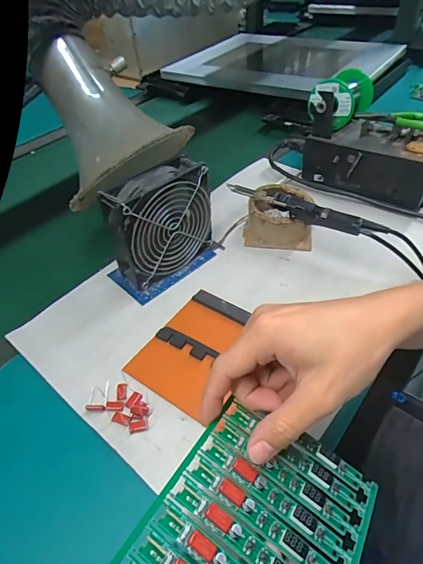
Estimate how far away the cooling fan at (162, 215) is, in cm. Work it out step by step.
Opposite edges: (103, 216), (208, 169)
Physical span parallel to the image plane ≈ 13.3 cm
Apparent span = √((208 − 103)² + (216 − 169)²) = 115 px
Focal length ≈ 380 px
Depth = focal length × physical span / apparent span = 380 × 13.3 / 115 = 43.9 cm
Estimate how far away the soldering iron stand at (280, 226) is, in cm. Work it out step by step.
Opposite edges: (244, 227), (311, 227)
Physical span parallel to the image plane ≈ 9.0 cm
Apparent span = 311 − 244 = 67 px
Depth = focal length × physical span / apparent span = 380 × 9.0 / 67 = 51.0 cm
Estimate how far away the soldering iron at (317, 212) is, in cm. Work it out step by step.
Opposite edges: (227, 185), (367, 232)
Physical span parallel to the image plane ≈ 18.1 cm
Apparent span = √((367 − 227)² + (232 − 185)²) = 148 px
Depth = focal length × physical span / apparent span = 380 × 18.1 / 148 = 46.5 cm
